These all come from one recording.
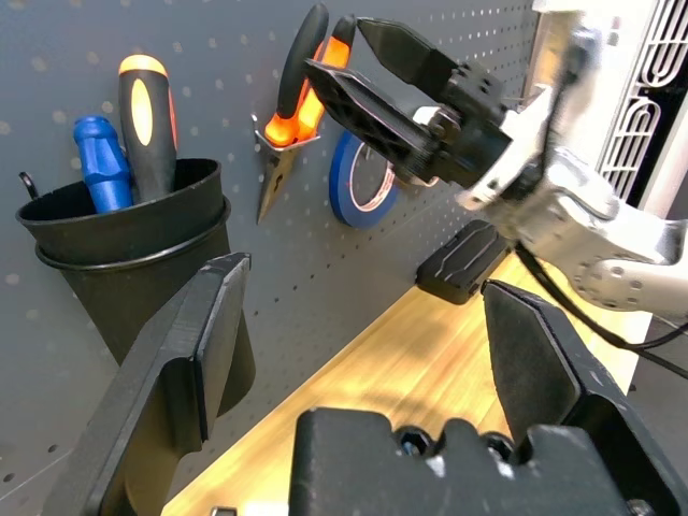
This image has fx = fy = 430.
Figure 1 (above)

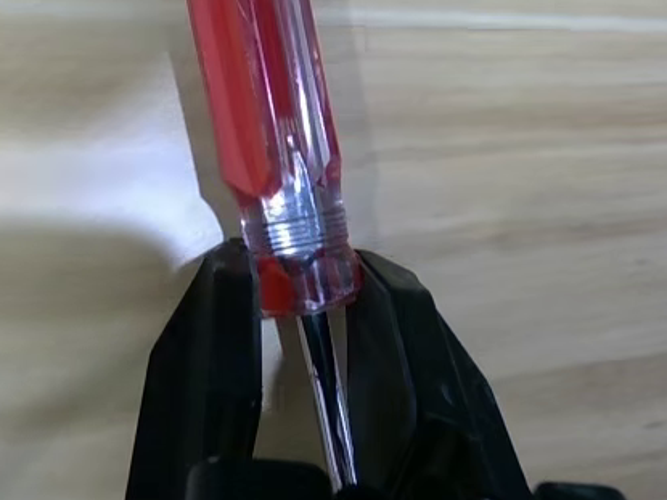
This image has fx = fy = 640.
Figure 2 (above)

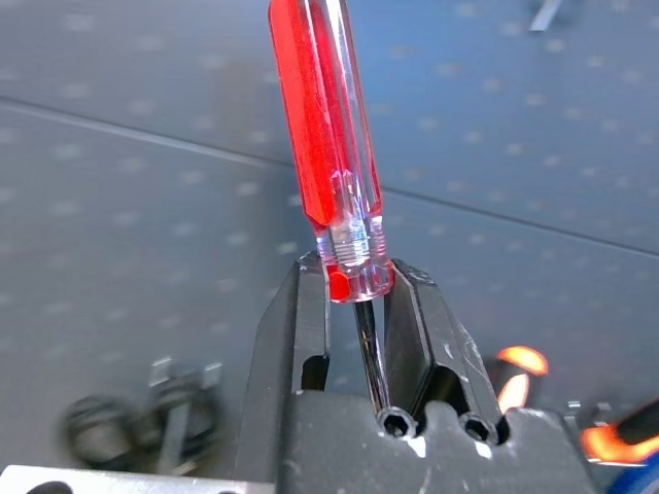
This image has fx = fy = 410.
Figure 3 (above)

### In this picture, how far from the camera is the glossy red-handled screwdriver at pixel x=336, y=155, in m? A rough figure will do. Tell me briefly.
Depth: 0.11 m.

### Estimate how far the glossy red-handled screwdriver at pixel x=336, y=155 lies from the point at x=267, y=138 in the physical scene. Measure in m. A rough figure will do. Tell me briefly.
Around 0.08 m, point to point.

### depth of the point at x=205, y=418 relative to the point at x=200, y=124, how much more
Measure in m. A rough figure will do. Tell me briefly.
Just about 0.03 m.

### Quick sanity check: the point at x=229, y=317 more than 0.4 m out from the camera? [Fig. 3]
No

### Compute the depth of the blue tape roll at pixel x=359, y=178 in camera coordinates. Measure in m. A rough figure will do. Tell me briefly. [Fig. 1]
0.42 m, roughly.

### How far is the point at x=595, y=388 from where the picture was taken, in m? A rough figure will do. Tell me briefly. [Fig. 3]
It's about 0.27 m away.

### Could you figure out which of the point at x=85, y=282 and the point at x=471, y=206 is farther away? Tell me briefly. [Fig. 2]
The point at x=471, y=206, by depth.

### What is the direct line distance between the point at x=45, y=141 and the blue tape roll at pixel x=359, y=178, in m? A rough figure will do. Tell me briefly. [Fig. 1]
About 0.26 m, straight-line.

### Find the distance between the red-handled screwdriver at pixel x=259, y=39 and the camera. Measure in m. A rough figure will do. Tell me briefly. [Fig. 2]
I'd estimate 0.10 m.

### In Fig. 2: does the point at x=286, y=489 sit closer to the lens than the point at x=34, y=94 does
Yes

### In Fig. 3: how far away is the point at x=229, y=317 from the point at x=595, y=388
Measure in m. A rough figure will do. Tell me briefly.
About 0.25 m.

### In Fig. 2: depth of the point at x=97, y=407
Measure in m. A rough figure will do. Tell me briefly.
The point at x=97, y=407 sits about 0.12 m away.

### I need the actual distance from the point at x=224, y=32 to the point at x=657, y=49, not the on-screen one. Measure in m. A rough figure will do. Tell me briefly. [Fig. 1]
Estimated: 0.82 m.

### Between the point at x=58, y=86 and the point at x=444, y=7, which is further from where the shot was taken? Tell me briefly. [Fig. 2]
Farther: the point at x=444, y=7

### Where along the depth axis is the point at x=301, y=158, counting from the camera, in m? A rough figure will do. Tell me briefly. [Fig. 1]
I'd say 0.36 m.

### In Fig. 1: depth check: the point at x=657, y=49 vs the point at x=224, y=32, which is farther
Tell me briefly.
The point at x=657, y=49, I'd say.

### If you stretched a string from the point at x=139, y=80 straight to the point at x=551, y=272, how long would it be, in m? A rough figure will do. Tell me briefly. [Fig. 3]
About 0.23 m, straight-line.

